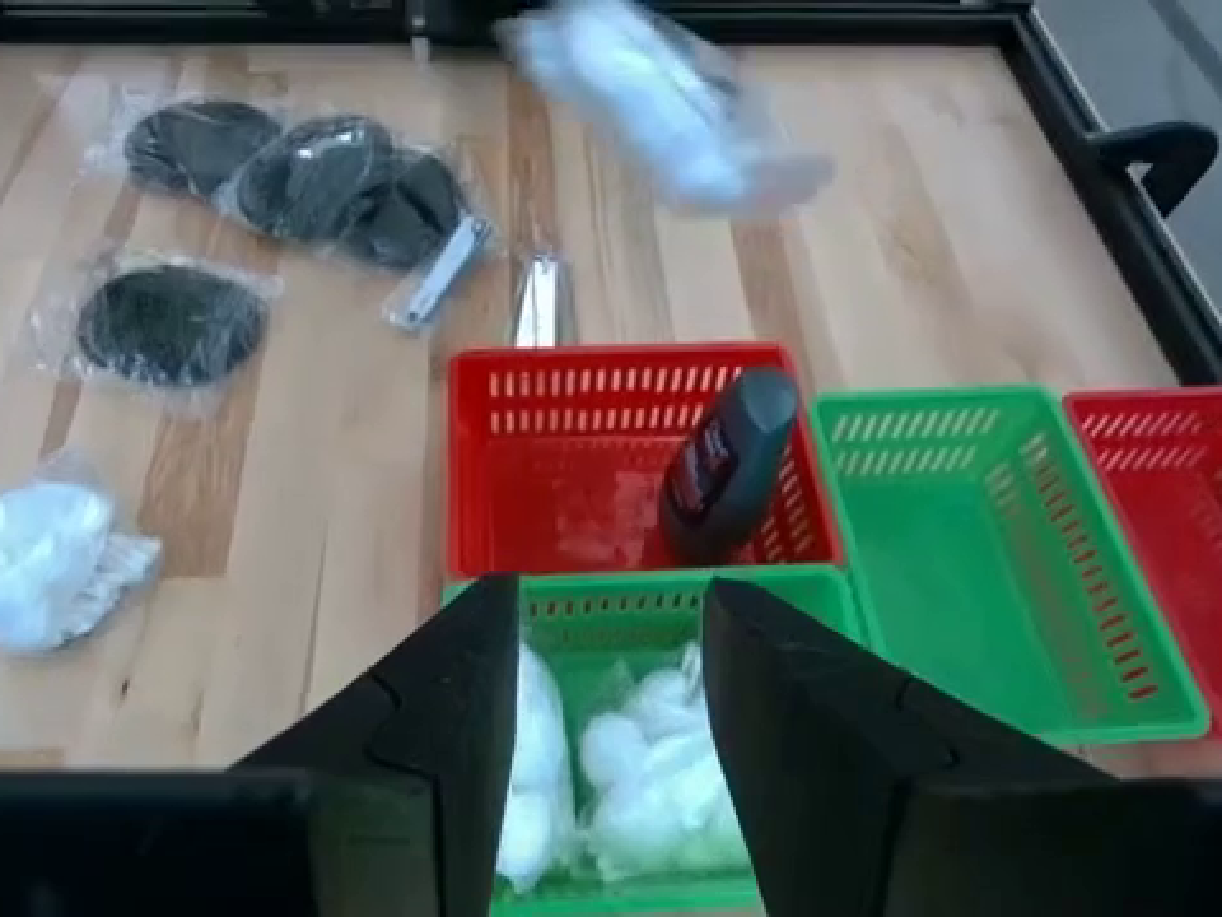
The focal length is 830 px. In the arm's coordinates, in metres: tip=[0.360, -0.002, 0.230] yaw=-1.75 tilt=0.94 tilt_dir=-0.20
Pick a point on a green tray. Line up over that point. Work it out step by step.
Green tray: pixel (1009, 610)
Where the gripper would land: (552, 823)
Gap right in the image ≈ 0.210 m
Gap up in the image ≈ 0.102 m
Image right, in the arm's axes = (cos(yaw), sin(yaw)) = (cos(-1.75), sin(-1.75)) = (-0.178, -0.984)
Image up, in the arm's axes = (-sin(yaw), cos(yaw)) = (0.984, -0.178)
Move = gap right * image right + gap up * image up = 0.210 * (-0.178, -0.984) + 0.102 * (0.984, -0.178) = (0.063, -0.225) m
Target = tip + move = (0.360, -0.002) + (0.063, -0.225) = (0.423, -0.227) m
Length of the move = sqrt(0.063^2 + (-0.225)^2) = 0.234 m
Lined up before moving (within 0.02 m)? 0.234 >= 0.02, so no
